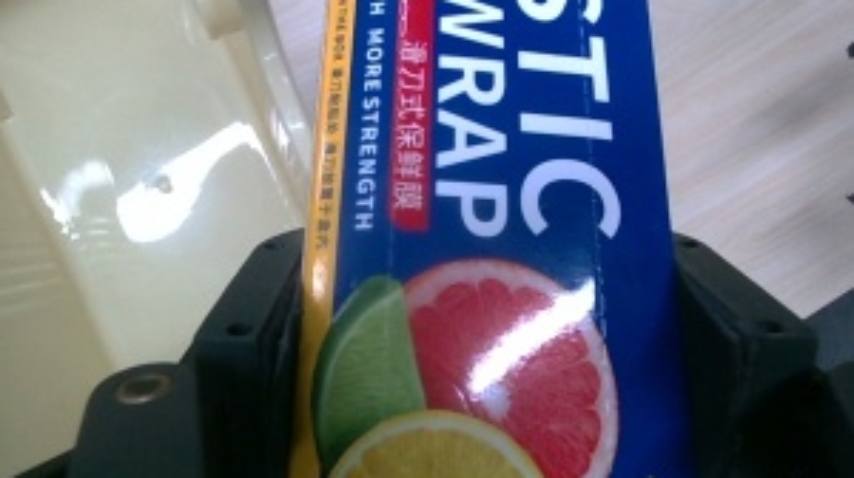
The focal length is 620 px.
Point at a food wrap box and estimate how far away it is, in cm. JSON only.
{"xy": [491, 459], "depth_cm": 7.3}
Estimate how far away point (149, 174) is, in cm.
37.1
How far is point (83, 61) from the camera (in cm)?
36.4
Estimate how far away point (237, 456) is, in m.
0.074
